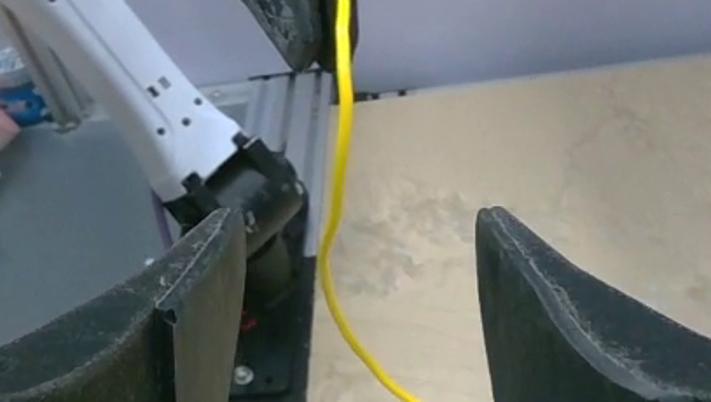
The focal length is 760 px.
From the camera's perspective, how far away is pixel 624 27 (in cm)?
77.6

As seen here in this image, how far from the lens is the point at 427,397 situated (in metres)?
0.549

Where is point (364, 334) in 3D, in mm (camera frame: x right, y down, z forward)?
(7, 102, 595)

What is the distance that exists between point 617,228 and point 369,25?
33.2 centimetres

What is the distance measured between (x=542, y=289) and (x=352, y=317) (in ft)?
1.688

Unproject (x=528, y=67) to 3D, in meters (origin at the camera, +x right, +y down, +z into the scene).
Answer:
(0.188, -0.146, 0.817)

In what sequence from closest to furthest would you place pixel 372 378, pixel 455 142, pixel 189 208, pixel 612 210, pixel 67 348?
pixel 67 348, pixel 189 208, pixel 372 378, pixel 612 210, pixel 455 142

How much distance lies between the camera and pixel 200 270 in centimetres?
10.9

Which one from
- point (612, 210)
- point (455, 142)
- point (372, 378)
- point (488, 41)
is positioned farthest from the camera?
point (488, 41)

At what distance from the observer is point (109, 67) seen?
0.491 m

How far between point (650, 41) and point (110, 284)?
23.19 inches

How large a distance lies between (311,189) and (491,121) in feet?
0.613

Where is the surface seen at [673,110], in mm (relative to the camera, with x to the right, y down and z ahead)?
(296, -84, 696)

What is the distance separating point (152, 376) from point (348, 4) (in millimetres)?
122

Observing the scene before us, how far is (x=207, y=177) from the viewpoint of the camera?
20.42 inches

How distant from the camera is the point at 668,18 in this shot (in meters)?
0.767

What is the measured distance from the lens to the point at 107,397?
7.2cm

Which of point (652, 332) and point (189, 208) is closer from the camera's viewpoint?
point (652, 332)

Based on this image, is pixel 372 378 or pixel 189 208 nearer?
pixel 189 208

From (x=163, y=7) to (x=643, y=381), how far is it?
0.780m

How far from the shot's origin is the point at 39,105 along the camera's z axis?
0.844 metres

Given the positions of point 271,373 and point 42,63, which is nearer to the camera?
point 271,373

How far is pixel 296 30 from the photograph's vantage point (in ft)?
0.598
